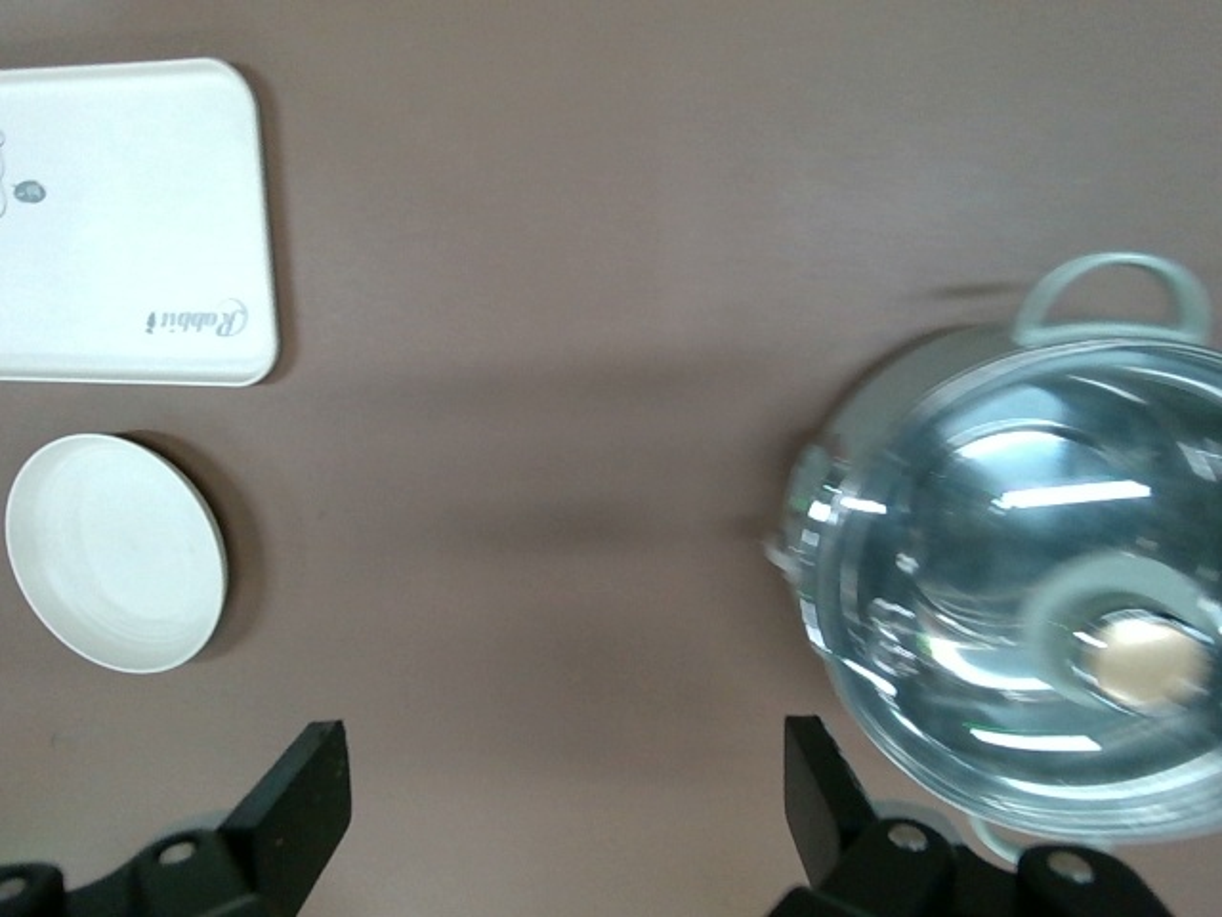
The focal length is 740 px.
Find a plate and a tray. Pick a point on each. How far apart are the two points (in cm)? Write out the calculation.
Plate: at (115, 554), depth ~ 60.8 cm
Tray: at (125, 218), depth ~ 53.9 cm
Gap in the image plane ~ 26.2 cm
Depth gap = 60.8 - 53.9 = 6.9 cm
Distance = sqrt(gap in the image plane**2 + depth gap**2) = sqrt(26.2**2 + 6.9**2) = 27.1 cm
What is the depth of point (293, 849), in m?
0.123
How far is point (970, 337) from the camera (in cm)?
40.6
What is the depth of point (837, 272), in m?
0.450
